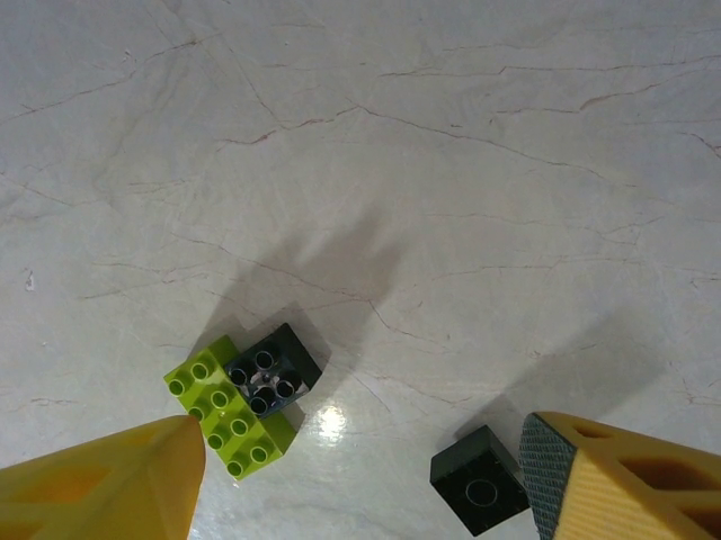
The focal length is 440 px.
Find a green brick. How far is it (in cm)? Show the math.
Position in the image: (241, 438)
Endpoints: (194, 356), (269, 463)
Span in the image = √((269 − 194)² + (463 − 356)²) = 131 px
True span ≈ 6.1 cm
Distance = focal length × true span / span in the image = 440 × 6.1 / 131 = 20.5 cm
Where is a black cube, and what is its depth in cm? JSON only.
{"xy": [474, 473], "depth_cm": 18.8}
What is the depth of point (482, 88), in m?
0.181
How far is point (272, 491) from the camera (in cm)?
23.7
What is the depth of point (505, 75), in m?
0.178
